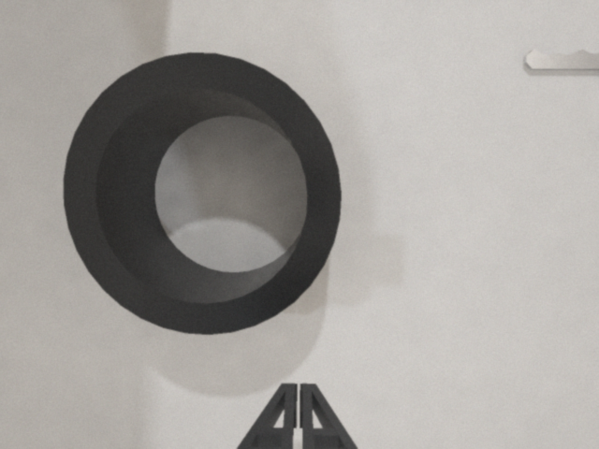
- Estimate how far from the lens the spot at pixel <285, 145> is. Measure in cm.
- 17 cm
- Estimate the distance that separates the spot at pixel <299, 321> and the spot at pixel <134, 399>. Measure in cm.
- 10 cm
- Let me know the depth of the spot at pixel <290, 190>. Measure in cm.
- 17 cm
